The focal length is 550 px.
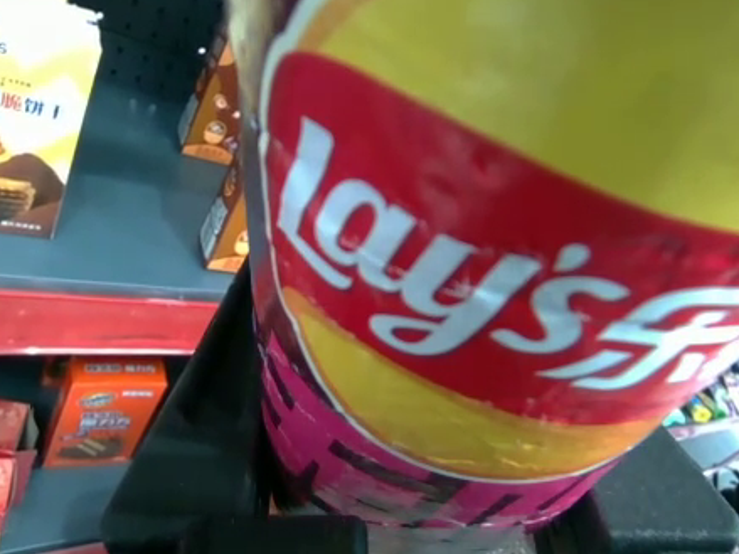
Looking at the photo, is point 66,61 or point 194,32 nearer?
point 66,61

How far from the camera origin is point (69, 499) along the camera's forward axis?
618mm

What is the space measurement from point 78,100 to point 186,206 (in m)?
0.159

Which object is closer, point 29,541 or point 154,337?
point 154,337

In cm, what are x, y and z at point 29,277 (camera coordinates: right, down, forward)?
(-20.7, 0.0, 32.9)

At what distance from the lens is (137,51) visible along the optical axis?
0.514m

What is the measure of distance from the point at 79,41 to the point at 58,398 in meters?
0.418

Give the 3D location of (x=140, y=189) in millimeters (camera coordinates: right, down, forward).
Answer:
(-184, -70, 436)

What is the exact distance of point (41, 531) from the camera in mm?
581

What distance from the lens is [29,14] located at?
263mm

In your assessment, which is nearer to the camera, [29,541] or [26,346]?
[26,346]

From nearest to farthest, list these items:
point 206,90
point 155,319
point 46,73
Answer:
point 46,73, point 155,319, point 206,90

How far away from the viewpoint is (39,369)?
1.897 ft

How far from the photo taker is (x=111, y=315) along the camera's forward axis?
353 millimetres

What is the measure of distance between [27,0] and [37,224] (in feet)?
0.445

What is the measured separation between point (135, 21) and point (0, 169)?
0.261 metres

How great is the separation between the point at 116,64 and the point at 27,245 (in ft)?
0.816

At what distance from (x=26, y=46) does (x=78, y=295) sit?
0.145 meters

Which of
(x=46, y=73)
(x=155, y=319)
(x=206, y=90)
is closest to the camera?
(x=46, y=73)

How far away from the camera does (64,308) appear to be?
0.334 meters

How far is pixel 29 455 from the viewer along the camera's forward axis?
52.7cm

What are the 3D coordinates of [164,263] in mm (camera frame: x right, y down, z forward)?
(-149, -10, 395)

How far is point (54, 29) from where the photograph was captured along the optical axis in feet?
0.885
